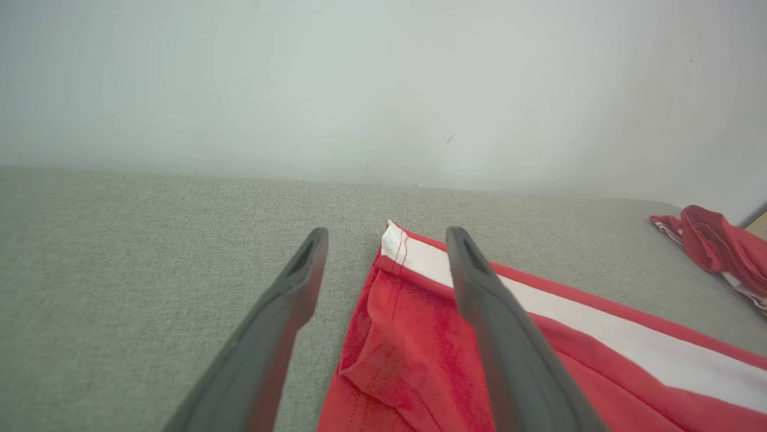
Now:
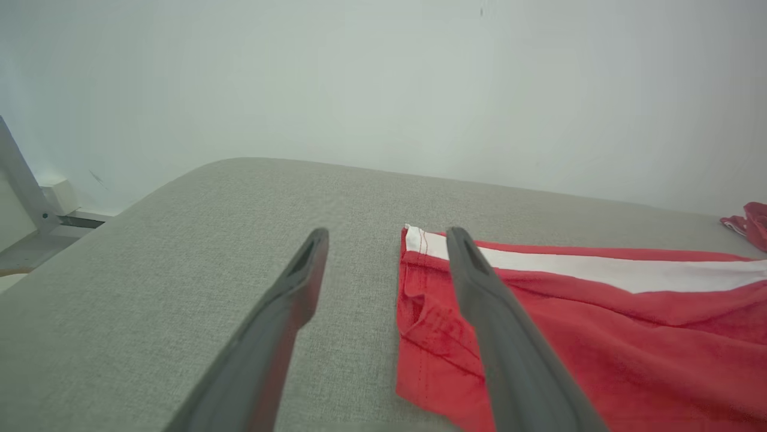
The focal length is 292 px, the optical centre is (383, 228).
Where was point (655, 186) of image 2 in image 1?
[564, 178]
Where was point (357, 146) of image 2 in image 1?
[165, 121]
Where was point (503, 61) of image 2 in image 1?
out of view
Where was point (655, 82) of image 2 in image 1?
[591, 55]
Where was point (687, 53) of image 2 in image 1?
[631, 20]
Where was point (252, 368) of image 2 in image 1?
on the gripper
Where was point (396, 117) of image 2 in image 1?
[229, 72]
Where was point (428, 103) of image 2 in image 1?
[286, 52]
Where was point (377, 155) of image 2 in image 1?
[207, 137]
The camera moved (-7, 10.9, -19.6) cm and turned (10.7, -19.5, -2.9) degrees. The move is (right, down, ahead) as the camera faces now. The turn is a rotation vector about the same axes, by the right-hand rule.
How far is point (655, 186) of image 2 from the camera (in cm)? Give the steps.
In image 1: (564, 178)
Lens distortion: too large to triangulate
Depth by eye ≈ 61.4 cm
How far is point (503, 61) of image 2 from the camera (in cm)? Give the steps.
In image 1: out of view, so can't triangulate
Depth by eye ≈ 52.4 cm
